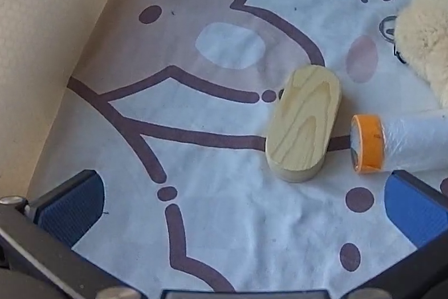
the oval wooden block at pixel (x=300, y=126) → the orange cap at pixel (x=366, y=136) length ... 5.0cm
width of the oval wooden block ... 4.3cm
